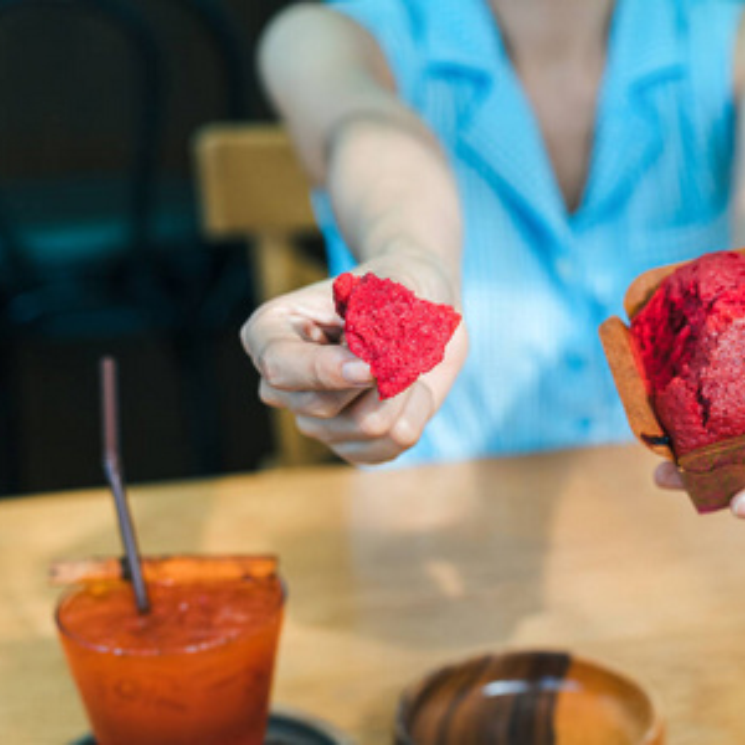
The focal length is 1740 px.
Give me the depth of pixel (356, 306). Report lengths in millimetres. Number only.
=> 530
Give me the depth of the black straw located at (120, 483). Report lengths in millimetres. Number only.
=> 586
Give me the depth of the piece of red cake located at (743, 348). Report lengths in millimetres. Number only.
=> 566
